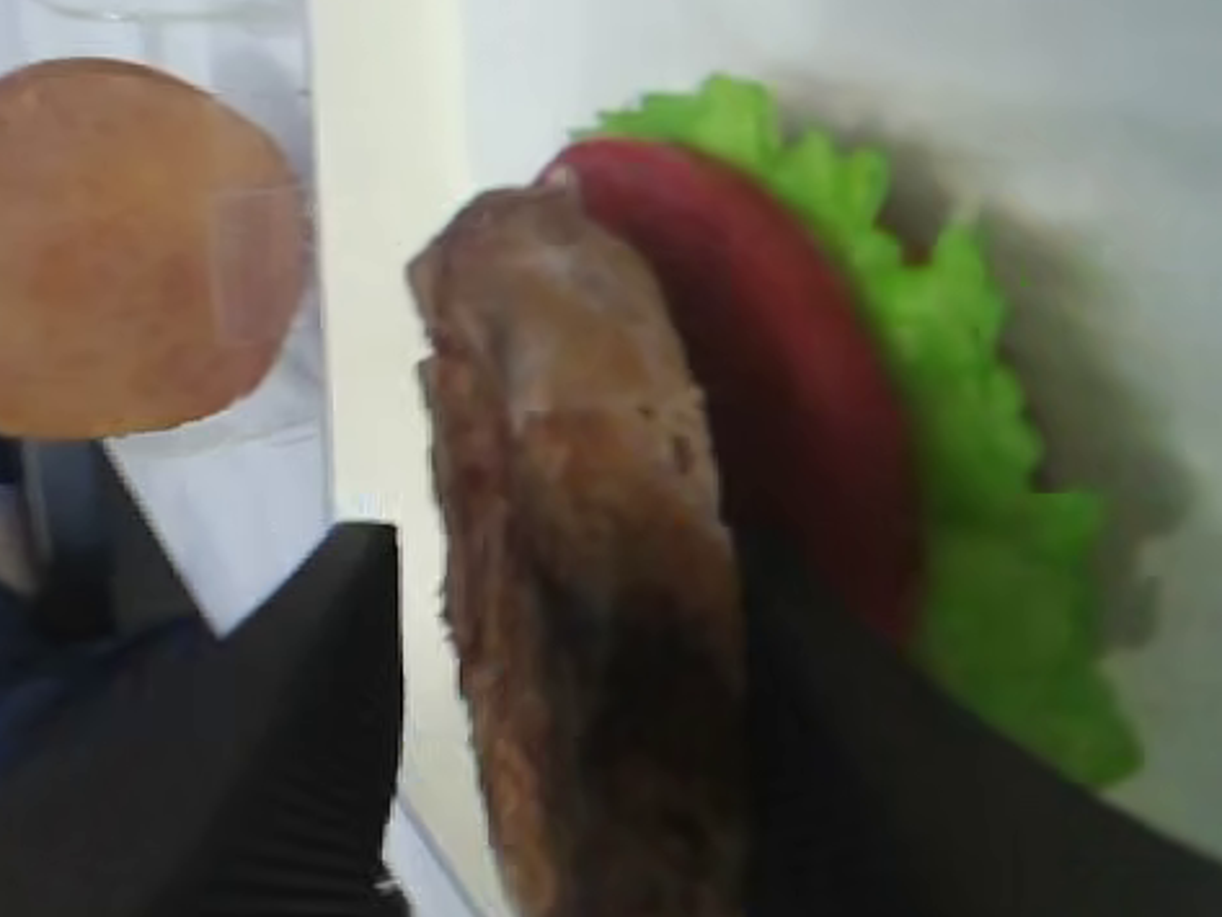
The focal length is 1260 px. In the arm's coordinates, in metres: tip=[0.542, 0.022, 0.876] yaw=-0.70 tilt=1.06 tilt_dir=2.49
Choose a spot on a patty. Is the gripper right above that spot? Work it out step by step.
Patty: at (577, 600)
Spot straight below the gripper: (763, 525)
Error right in the image ~ 0.013 m (measured parallel to the ground, though from here the point appears left of the landing spot)
Error up in the image ~ 0.010 m (measured parallel to the ground, though from here the point appears below the landing spot)
Image right, in the arm's axes = (cos(yaw), sin(yaw)) = (cos(-0.70), sin(-0.70)) = (0.765, -0.644)
Image up, in the arm's axes = (-sin(yaw), cos(yaw)) = (0.644, 0.765)
Move = error right * image right + error up * image up = 0.013 * (0.765, -0.644) + 0.010 * (0.644, 0.765) = (0.016, -0.001) m
New position = tip + move = (0.542, 0.022) + (0.016, -0.001) = (0.558, 0.021) m
Length of the move = sqrt(0.016**2 + (-0.001)**2) = 0.016 m
Lined up (within 0.02 m)? 0.016 < 0.02, so yes
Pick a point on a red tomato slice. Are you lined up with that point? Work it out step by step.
Red tomato slice: at (776, 368)
Spot straight below the gripper: (763, 525)
Error right in the image ~ -0.002 m
Error up in the image ~ 0.018 m
Image right, in the arm's axes = (cos(yaw), sin(yaw)) = (cos(-0.70), sin(-0.70)) = (0.765, -0.644)
Image up, in the arm's axes = (-sin(yaw), cos(yaw)) = (0.644, 0.765)
Move = error right * image right + error up * image up = -0.002 * (0.765, -0.644) + 0.018 * (0.644, 0.765) = (0.010, 0.015) m
New position = tip + move = (0.542, 0.022) + (0.010, 0.015) = (0.552, 0.037) m
Length of the move = sqrt(0.010**2 + 0.015**2) = 0.018 m
Lined up (within 0.02 m)? 0.018 < 0.02, so yes
